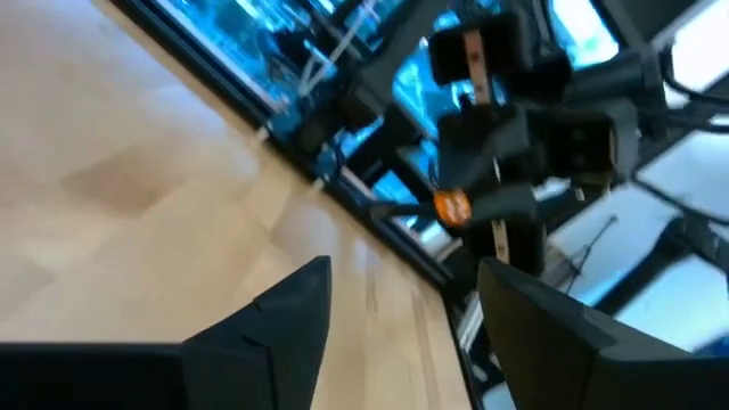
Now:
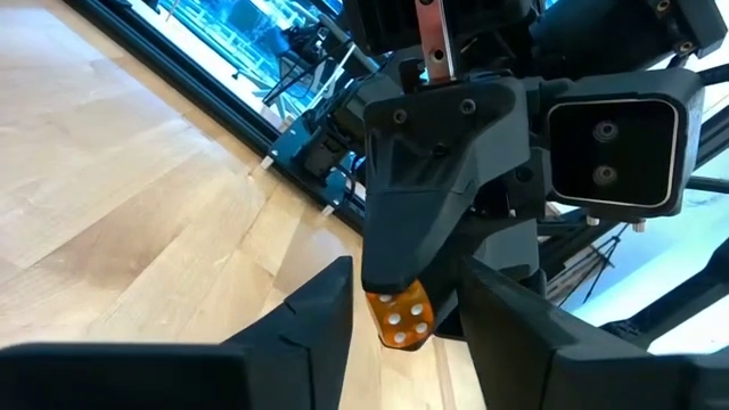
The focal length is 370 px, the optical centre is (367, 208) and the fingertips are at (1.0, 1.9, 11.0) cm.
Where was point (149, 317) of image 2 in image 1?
[157, 246]
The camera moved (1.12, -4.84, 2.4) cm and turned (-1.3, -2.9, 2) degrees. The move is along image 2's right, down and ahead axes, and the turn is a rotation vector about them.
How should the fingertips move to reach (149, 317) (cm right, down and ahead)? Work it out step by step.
In image 1: (157, 246)
Lens distortion: small
Without the rotation = (157, 246) rotated by (1.3, 2.9, -2) degrees = (183, 243)
Disparity in y = 243 - 317 = -74 px
Pixels from centre = 243 - 208 = 35 px
Depth = (focal length · move down - pixels from centre · move ahead) / disparity = (370 · (-4.84) - 35 · 2.4) / (-74) = (-1790.8 - 84) / (-74) = -1874.8 / (-74) = 25.3 cm
Right of the camera ≈ -15.1 cm
Down from the camera ≈ 7.5 cm
Offset = (right, down, depth) - fingertips = (-15.1, 7.5, 25.3) - (1.0, 1.9, 11.0) = (-16.1, 5.6, 14.3) cm
Between the fingers? no
